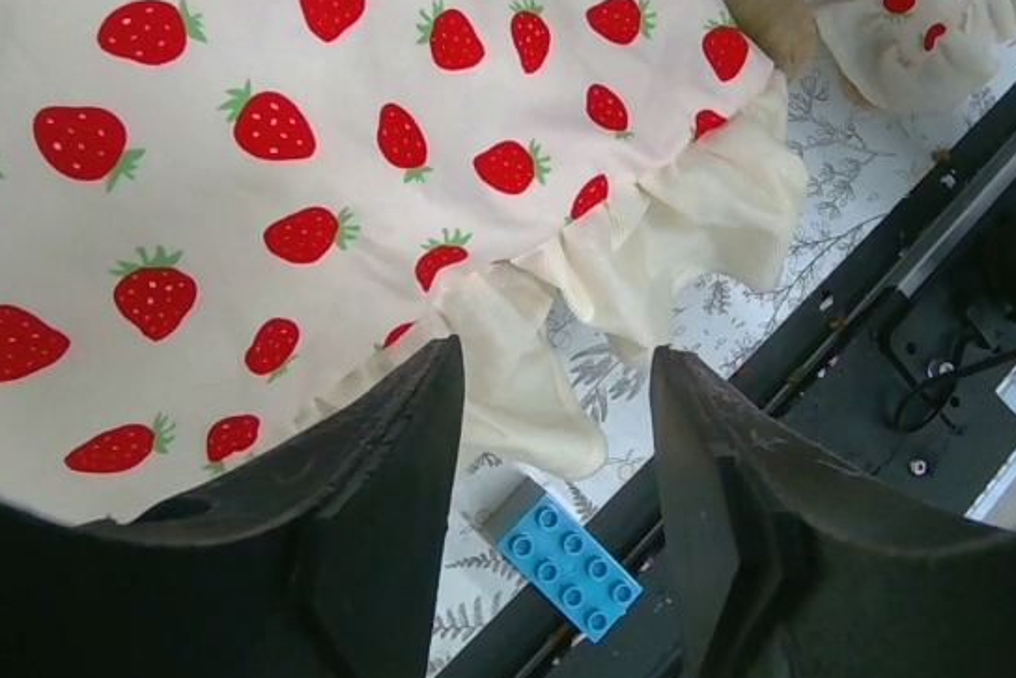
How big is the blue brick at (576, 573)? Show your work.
Physical size ≈ 6.4 cm
Edge pixels: (520, 517), (620, 617)
Size in pixels = √((620 − 520)² + (617 − 517)²) = 141 px
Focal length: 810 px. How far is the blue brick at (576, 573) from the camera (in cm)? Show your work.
Distance from the camera = focal length × physical size ÷ size in pixels = 810 × 6.4 ÷ 141 = 36.8 cm
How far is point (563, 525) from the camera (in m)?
0.35
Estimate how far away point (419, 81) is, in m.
0.21
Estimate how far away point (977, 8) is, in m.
0.44
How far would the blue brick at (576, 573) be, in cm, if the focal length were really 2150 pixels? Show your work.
Distance from the camera = focal length × physical size ÷ size in pixels = 2150 × 6.4 ÷ 141 = 97.6 cm
